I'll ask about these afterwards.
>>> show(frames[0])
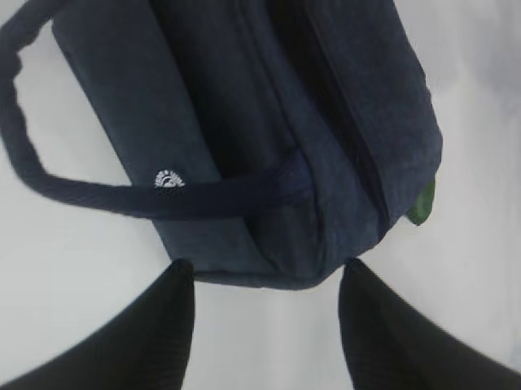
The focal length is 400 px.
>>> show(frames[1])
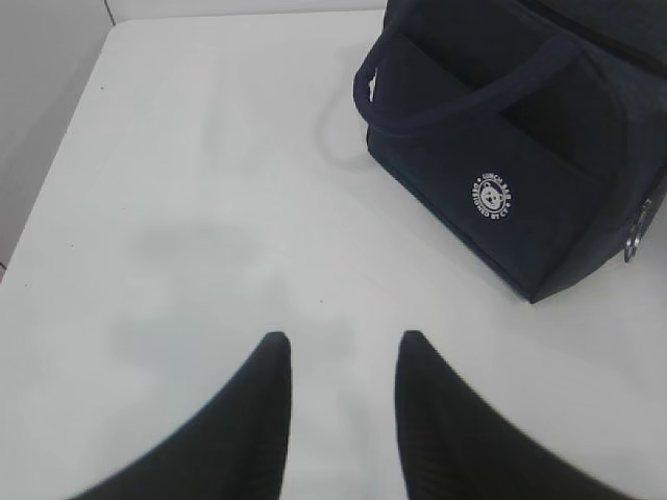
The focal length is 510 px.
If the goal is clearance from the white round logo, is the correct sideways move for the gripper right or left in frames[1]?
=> left
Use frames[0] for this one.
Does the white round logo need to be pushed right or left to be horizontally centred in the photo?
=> right
